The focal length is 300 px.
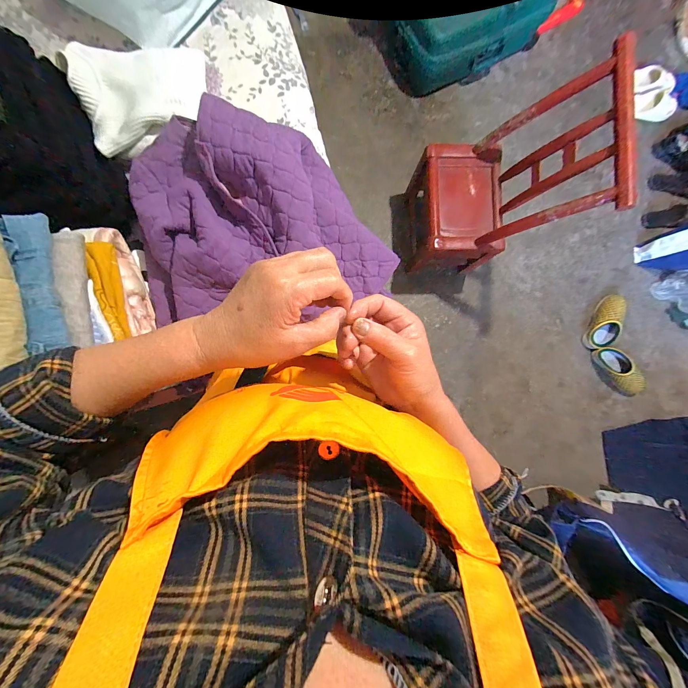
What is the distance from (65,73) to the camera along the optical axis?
619 mm

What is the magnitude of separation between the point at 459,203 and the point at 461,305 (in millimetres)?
449

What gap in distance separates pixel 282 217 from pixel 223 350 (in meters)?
0.461

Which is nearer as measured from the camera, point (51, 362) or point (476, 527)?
point (476, 527)

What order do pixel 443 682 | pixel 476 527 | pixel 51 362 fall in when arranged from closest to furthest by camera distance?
pixel 443 682 → pixel 476 527 → pixel 51 362

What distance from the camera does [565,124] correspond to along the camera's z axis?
1339 mm

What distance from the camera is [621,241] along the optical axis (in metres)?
1.345

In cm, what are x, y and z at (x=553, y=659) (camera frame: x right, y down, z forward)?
(10.0, 15.1, 14.3)

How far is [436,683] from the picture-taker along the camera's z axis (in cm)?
12.9

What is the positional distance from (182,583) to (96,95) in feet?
3.023

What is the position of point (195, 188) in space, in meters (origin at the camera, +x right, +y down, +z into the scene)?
(-0.307, -0.323, 0.622)

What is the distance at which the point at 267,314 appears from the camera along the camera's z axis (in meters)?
0.220

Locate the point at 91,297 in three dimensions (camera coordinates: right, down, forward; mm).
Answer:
(-474, -88, 565)

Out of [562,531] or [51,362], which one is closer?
[51,362]

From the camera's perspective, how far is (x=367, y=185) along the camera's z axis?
1328 mm

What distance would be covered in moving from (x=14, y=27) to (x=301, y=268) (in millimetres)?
1132

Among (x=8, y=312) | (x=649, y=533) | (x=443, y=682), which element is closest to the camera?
(x=443, y=682)

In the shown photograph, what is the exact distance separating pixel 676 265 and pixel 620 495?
0.992m

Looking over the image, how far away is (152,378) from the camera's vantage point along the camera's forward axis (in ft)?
0.757

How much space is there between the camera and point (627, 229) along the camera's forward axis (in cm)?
134.7

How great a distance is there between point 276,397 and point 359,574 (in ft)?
0.403

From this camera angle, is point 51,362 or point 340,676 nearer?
point 340,676

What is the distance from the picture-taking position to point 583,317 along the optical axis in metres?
1.350
